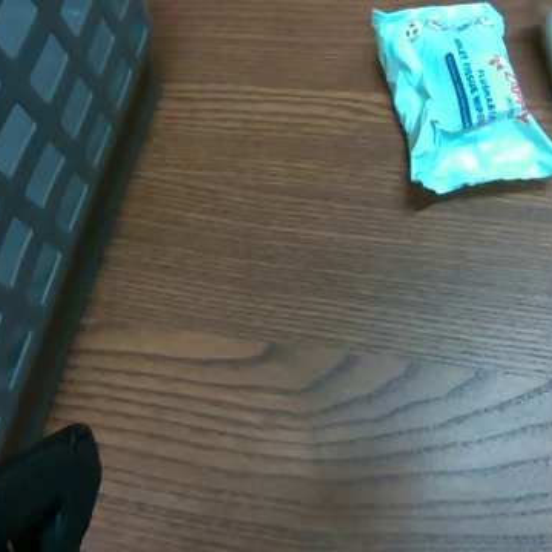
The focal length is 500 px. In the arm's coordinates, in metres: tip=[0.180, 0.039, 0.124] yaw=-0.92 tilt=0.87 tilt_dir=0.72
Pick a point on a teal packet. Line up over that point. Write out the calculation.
Teal packet: at (480, 143)
Where the gripper would land: (373, 476)
Gap right in the image ≈ 0.057 m
Gap up in the image ≈ 0.155 m
Image right, in the arm's axes = (cos(yaw), sin(yaw)) = (cos(-0.92), sin(-0.92)) = (0.606, -0.796)
Image up, in the arm's axes = (-sin(yaw), cos(yaw)) = (0.796, 0.606)
Move = gap right * image right + gap up * image up = 0.057 * (0.606, -0.796) + 0.155 * (0.796, 0.606) = (0.158, 0.049) m
New position = tip + move = (0.180, 0.039) + (0.158, 0.049) = (0.338, 0.088) m
Length of the move = sqrt(0.158^2 + 0.049^2) = 0.165 m
Lined up before the move (within 0.02 m)? 0.165 >= 0.02, so no
